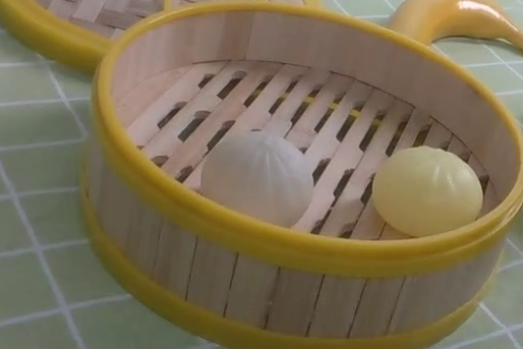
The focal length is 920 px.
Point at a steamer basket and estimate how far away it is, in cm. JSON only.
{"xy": [328, 290], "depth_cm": 38.0}
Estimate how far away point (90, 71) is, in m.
0.54
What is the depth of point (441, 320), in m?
0.42
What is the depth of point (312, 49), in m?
0.55
